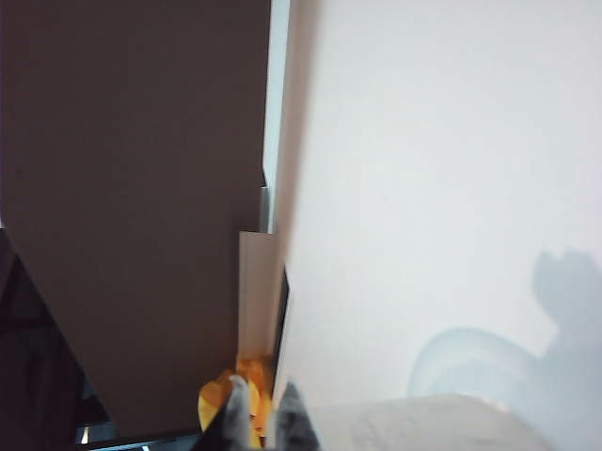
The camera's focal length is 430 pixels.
From the brown partition at pixel (133, 188) to the spot at pixel (352, 322) it is 349 mm.
From the spot at pixel (537, 109) to the spot at pixel (519, 92) it is 9 mm.
From the spot at pixel (370, 372) to the spot at pixel (419, 178) it is 145 mm.
From the spot at pixel (303, 260) to the spot at pixel (72, 134) it is 279 mm.
Measured from the camera, the brown partition at pixel (133, 188) is 526 mm away.
